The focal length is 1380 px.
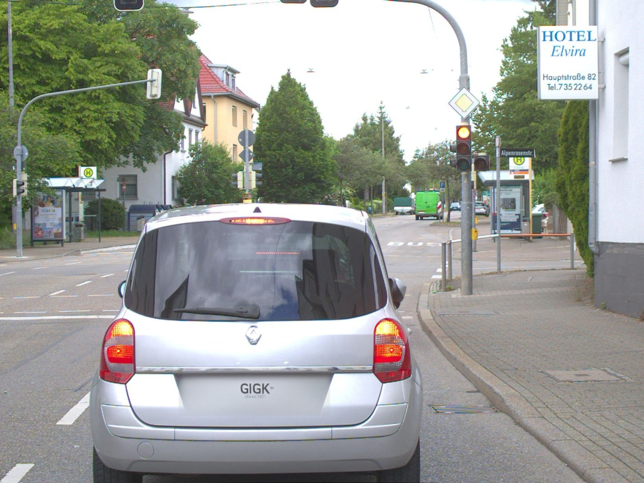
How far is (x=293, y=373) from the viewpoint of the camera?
21.3 ft

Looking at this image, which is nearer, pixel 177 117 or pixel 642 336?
pixel 642 336

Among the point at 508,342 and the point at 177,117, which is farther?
the point at 177,117

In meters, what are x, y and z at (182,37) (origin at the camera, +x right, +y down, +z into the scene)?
(-7.41, -10.76, 73.00)

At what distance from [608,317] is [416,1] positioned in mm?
8303

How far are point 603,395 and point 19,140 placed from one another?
43520mm

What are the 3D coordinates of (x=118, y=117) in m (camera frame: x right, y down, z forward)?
(-9.57, -5.79, 64.70)

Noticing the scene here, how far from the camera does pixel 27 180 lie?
160 ft

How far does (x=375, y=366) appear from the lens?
6543 millimetres

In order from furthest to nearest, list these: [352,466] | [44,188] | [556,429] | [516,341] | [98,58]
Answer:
[98,58], [44,188], [516,341], [556,429], [352,466]

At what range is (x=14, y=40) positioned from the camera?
66.7m

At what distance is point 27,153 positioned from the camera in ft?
171

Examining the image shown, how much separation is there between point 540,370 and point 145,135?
57.4 meters

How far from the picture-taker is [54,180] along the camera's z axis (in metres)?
53.8

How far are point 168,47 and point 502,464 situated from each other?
64307 mm

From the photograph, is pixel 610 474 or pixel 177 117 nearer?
pixel 610 474

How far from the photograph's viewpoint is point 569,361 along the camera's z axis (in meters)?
13.4

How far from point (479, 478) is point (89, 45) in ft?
201

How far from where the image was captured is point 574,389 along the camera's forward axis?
36.8 feet

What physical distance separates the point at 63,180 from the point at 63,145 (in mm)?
1398

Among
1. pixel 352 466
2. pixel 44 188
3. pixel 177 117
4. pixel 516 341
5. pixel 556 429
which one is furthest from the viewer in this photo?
pixel 177 117

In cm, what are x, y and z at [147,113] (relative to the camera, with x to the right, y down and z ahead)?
(-856, -621, 6746)

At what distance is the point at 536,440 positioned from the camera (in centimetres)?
934
